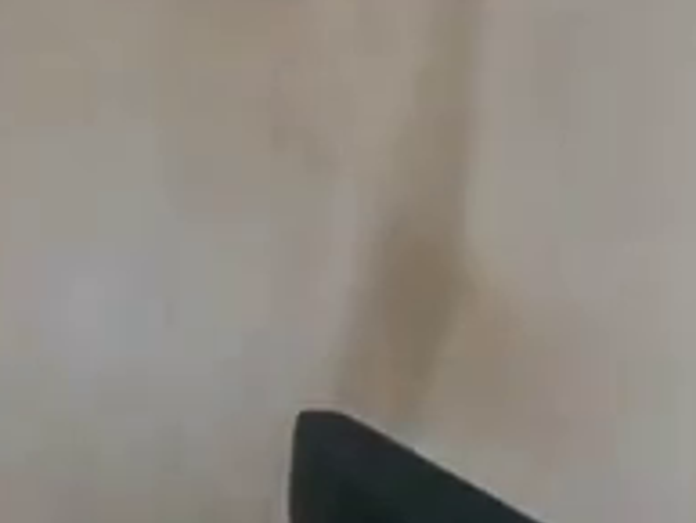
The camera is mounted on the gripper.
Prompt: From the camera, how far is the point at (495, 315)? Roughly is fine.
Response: 15 centimetres

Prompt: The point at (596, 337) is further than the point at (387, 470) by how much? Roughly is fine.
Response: 6 centimetres

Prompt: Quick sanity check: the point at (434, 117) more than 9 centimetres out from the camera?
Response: Yes

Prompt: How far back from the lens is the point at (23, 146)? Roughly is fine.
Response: 14 centimetres

